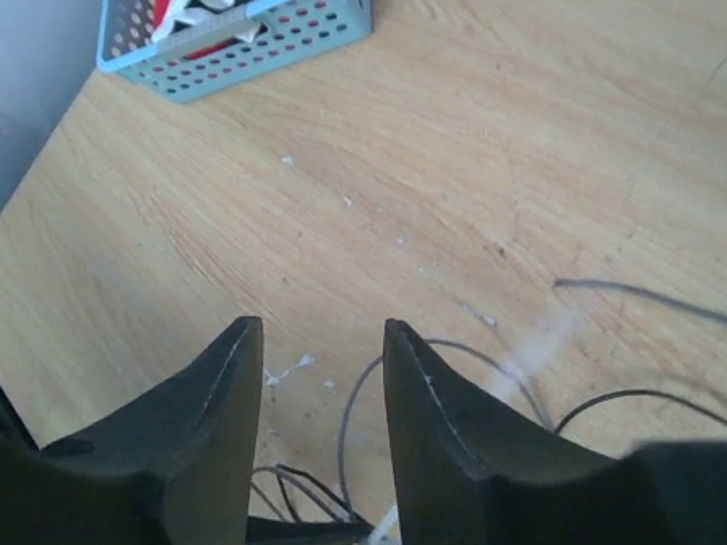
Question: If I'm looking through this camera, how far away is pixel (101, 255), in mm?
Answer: I'd say 552 mm.

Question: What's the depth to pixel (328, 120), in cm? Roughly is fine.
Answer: 47 cm or so.

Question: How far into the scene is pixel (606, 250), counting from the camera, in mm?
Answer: It's roughly 354 mm from the lens.

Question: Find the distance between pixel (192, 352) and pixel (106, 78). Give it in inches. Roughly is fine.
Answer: My estimate is 13 in.

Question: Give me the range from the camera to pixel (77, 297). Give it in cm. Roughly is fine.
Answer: Approximately 55 cm.

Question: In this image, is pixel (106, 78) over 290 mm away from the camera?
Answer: Yes

